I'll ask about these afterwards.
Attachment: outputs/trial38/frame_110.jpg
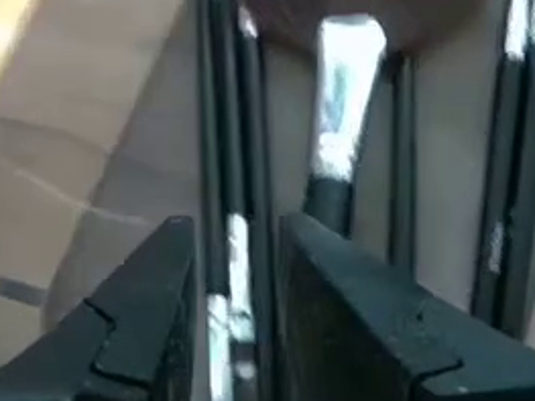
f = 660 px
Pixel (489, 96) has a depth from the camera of 19 cm.
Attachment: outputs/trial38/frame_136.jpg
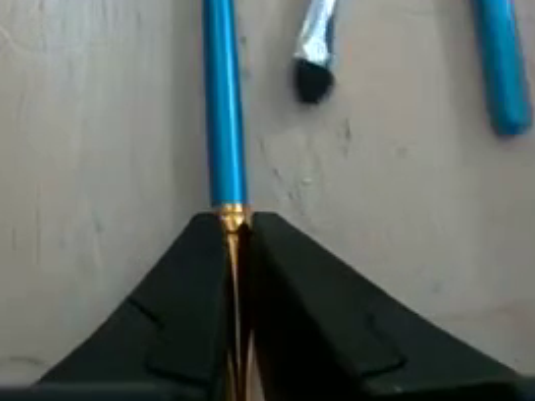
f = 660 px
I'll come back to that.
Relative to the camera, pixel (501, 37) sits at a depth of 13 cm.
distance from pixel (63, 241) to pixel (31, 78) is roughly 3 cm
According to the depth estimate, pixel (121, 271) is 11 cm from the camera.
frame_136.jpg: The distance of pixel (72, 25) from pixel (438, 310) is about 9 cm.
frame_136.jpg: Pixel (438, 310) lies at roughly 12 cm from the camera.
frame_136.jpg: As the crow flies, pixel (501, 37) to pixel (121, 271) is 8 cm.
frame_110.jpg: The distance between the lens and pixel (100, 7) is 22 cm.
